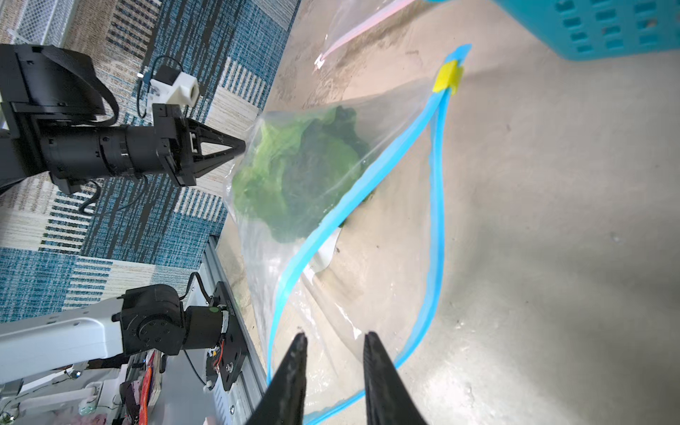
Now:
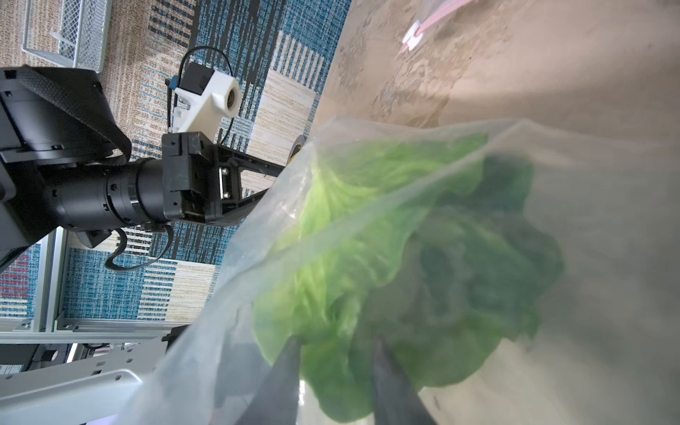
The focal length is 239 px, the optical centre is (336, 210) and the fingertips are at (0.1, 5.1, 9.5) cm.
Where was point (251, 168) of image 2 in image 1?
[210, 139]
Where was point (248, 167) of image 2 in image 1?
[207, 137]
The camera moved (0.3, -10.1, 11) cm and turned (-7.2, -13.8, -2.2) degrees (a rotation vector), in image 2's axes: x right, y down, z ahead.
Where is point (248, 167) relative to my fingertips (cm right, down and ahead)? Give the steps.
Match in image 1: (207, 137)
Lens distortion: small, but non-square pixels can throw off triangulation
Depth: about 23.8 cm
Right of the camera: about -8.8 cm
Down from the camera: about -4.0 cm
Offset = (right, down, depth) - fingertips = (-8.8, -4.0, 23.8) - (0.1, 5.1, 9.5) = (-8.9, -9.1, 14.3) cm
Between the fingers? no
